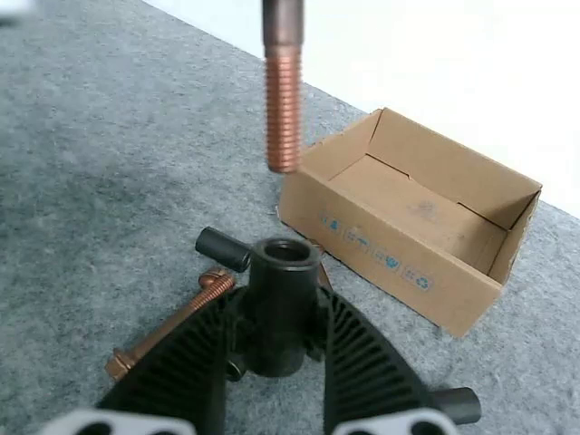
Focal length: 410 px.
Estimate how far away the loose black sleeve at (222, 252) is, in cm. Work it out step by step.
Actual size ~ 1.7 cm
Edges: (218, 262), (229, 237)
Apparent size = sqrt((229 - 218)**2 + (262 - 237)**2) = 27 px
Depth = focal length * actual size / apparent size = 410 * 1.7 / 27 = 25.8 cm
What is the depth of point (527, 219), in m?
0.29
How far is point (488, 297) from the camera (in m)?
0.23
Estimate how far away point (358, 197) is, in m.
0.35
